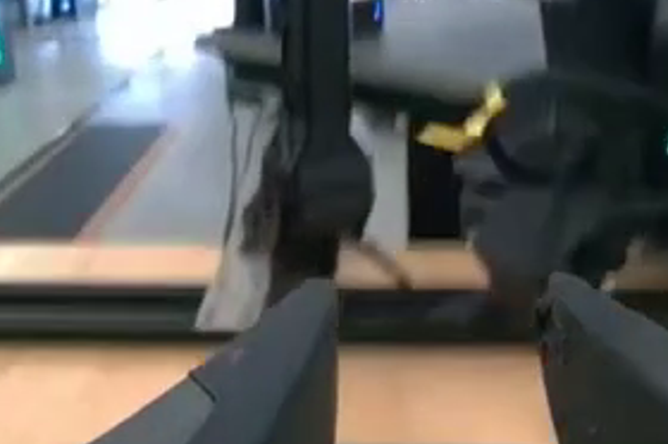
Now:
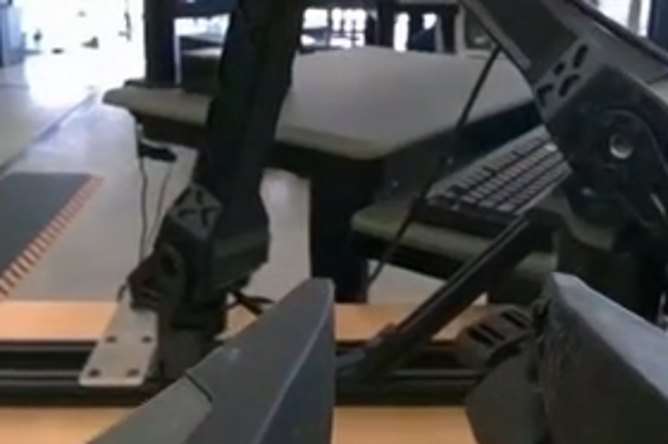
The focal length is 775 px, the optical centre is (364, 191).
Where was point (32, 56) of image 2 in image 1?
[103, 8]
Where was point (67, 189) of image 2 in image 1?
[145, 137]
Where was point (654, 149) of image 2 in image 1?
moved
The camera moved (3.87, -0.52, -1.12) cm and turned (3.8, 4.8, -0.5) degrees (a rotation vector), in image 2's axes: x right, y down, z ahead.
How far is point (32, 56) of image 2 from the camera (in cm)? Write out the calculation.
In image 1: (103, 8)
Lens distortion: small
Without the rotation = (103, 8) rotated by (-3.8, -4.8, 0.5) degrees = (34, 54)
Shift in x = 34 - 32 = 2 px, too small to triangulate
Depth ≈ 575.1 cm
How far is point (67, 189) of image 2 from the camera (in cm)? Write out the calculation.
In image 1: (145, 137)
Lens distortion: small
Without the rotation = (145, 137) rotated by (-3.8, -4.8, 0.5) degrees = (74, 185)
Shift in x = 74 - 67 = 7 px, too small to triangulate
Depth ≈ 365.6 cm
